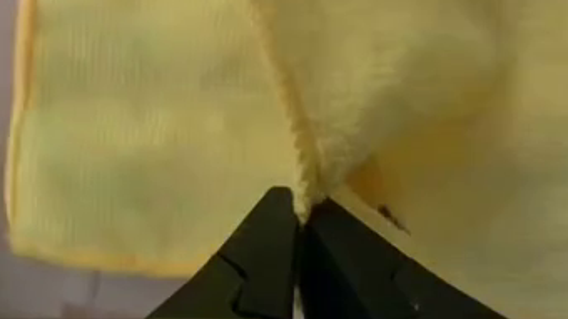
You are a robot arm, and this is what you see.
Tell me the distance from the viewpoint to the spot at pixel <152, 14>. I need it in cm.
14.1 cm
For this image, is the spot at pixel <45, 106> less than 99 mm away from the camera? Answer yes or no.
no
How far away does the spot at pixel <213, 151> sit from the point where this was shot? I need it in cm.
14.1 cm
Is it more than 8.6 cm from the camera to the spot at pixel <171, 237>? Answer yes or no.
yes
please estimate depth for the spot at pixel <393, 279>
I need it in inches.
2.8 in
